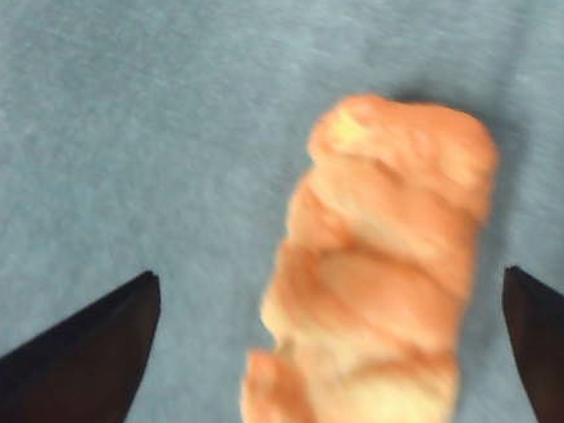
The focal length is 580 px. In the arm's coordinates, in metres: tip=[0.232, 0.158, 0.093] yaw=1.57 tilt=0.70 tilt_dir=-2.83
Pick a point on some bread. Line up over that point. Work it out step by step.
Bread: at (372, 286)
Going straight down, the gripper lands at: (362, 294)
Gap right in the picture ≈ 0.003 m
Gap up in the picture ≈ 0.002 m
Picture right, in the arm's axes = (cos(yaw), sin(yaw)) = (cos(1.57), sin(1.57)) = (0.001, 1.000)
Picture up, in the arm's axes = (-sin(yaw), cos(yaw)) = (-1.000, 0.001)
Move = gap right × picture right + gap up × picture up = 0.003 × (0.001, 1.000) + 0.002 × (-1.000, 0.001) = (-0.002, 0.003) m
Target = tip + move = (0.232, 0.158) + (-0.002, 0.003) = (0.230, 0.161) m
Distance to move = √((-0.002)² + 0.003²) = 0.004 m
Lined up before the move (within 0.02 m)? 0.004 < 0.02, so yes
